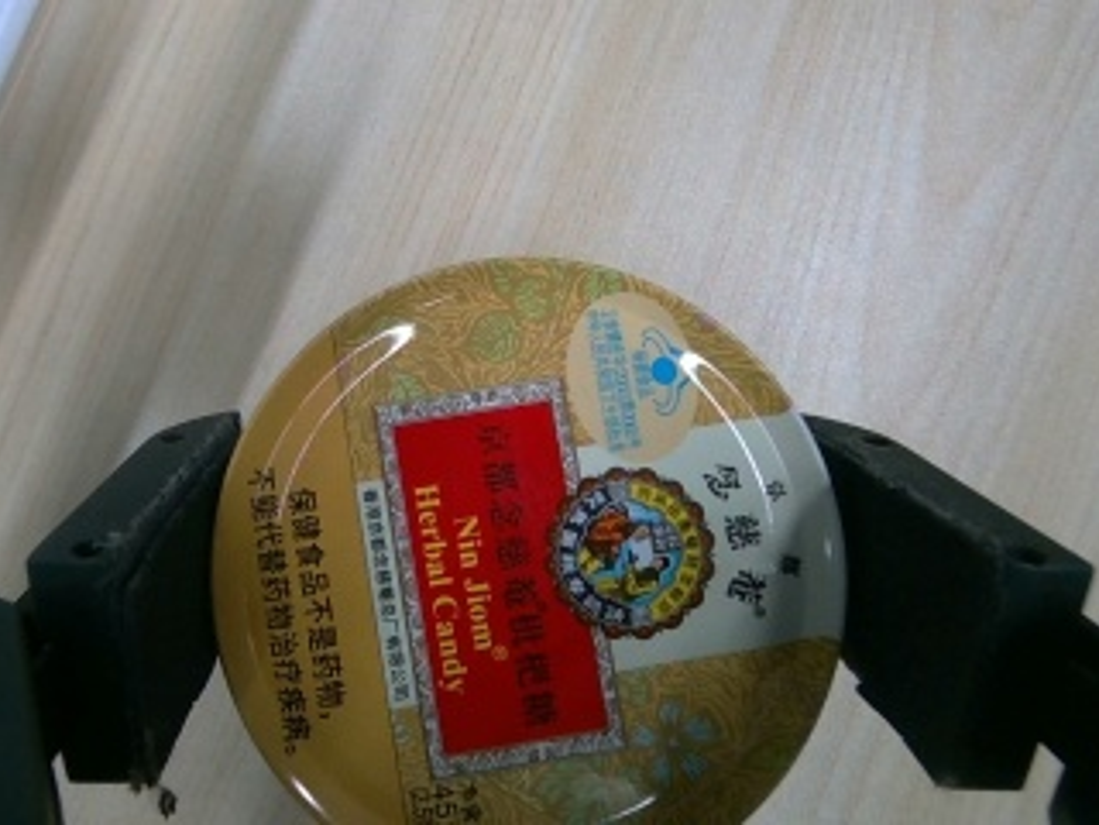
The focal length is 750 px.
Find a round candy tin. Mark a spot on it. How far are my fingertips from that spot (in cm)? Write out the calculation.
Where the fingertips would meet: at (510, 462), depth ~ 11.4 cm
Round candy tin: at (530, 572), depth ~ 7.4 cm
Forward = object depth - fingertip depth = 7.4 - 11.4 = -4.0 cm
Right of the fingertips ~ -0.1 cm
Down from the fingertips ~ 0.8 cm
Total distance = sqrt(forward**2 + right**2 + down**2) = sqrt((-4.0)**2 + (-0.1)**2 + 0.8**2) = 4.1 cm
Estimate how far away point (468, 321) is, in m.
0.077
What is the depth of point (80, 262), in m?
0.130
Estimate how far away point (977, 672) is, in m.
0.066
